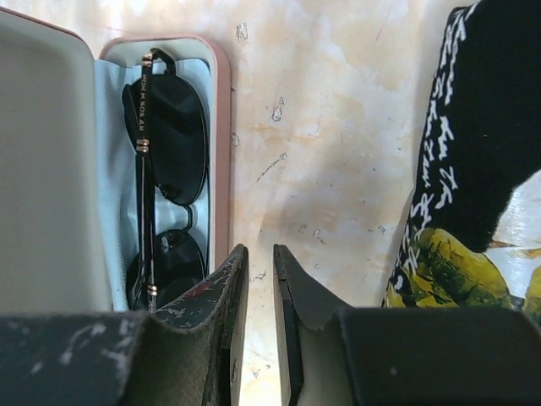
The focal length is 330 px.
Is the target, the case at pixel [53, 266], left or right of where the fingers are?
left
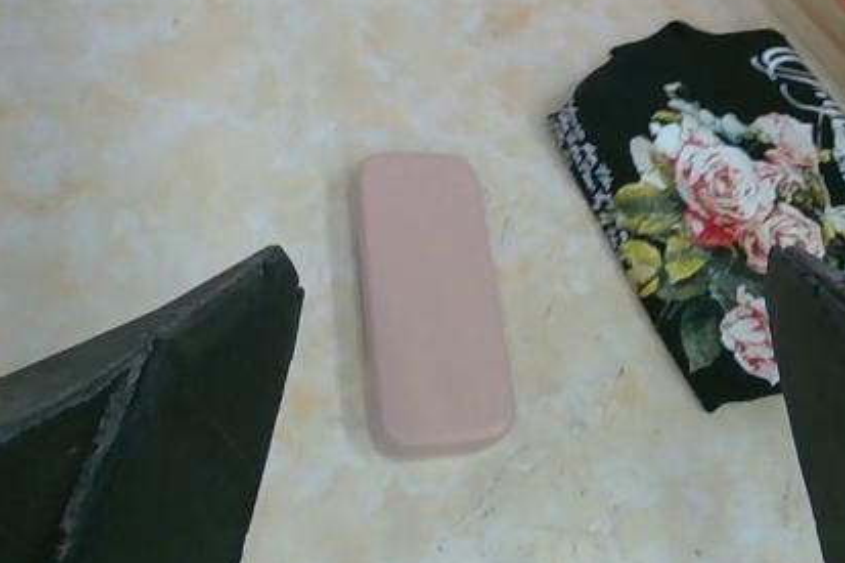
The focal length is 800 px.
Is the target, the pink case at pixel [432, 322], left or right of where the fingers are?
left
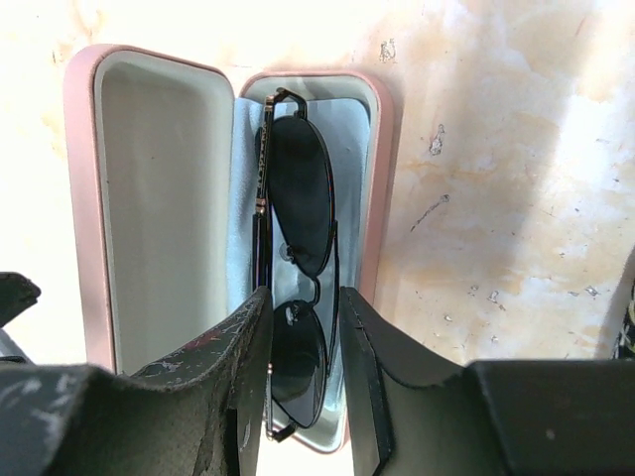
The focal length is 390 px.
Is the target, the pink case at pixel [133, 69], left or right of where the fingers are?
left
